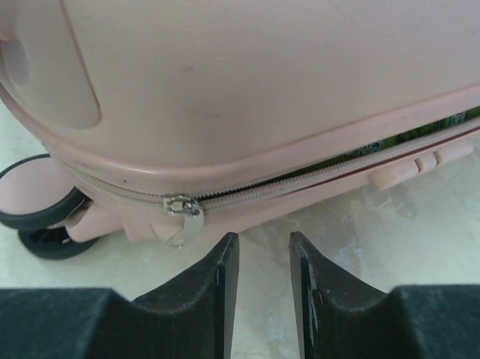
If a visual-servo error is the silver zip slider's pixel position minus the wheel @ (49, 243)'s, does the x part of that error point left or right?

right

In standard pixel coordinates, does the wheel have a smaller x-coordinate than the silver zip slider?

yes

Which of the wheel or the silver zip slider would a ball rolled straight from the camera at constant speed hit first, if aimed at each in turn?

the silver zip slider

